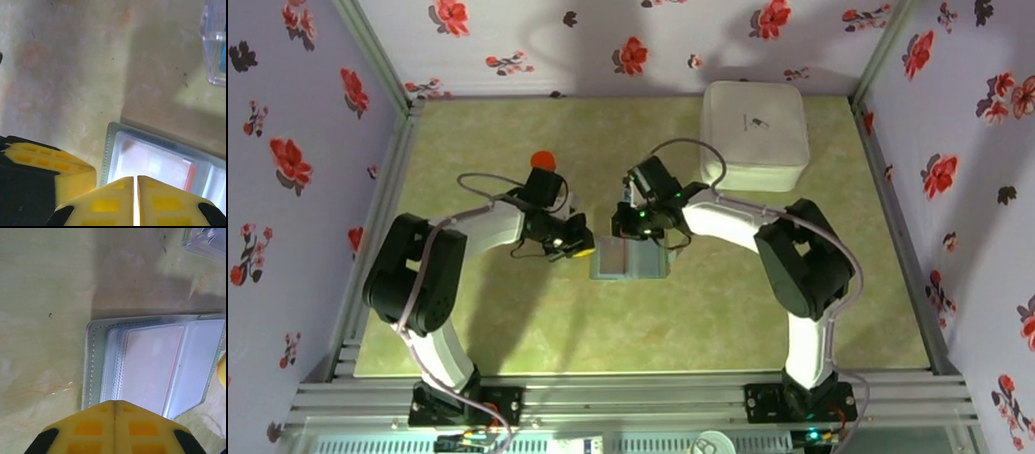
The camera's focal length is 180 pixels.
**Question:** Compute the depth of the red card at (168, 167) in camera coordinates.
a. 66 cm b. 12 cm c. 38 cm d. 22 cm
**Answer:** b

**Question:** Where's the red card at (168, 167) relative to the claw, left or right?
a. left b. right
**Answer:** b

